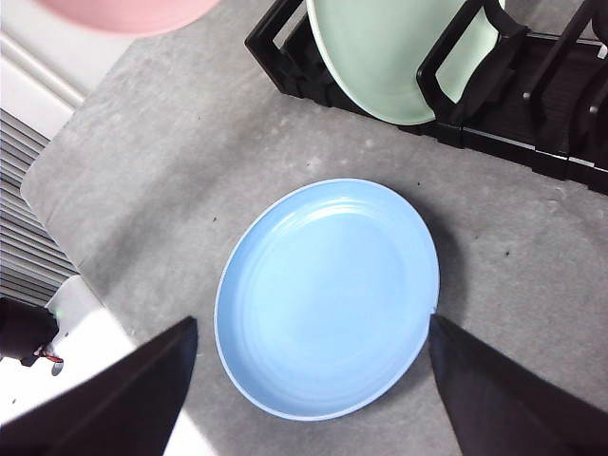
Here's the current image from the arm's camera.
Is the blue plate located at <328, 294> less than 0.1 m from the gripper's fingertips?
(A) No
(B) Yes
(A)
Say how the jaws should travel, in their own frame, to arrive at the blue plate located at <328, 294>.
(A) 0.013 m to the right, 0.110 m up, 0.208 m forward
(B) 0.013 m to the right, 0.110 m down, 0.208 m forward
(B)
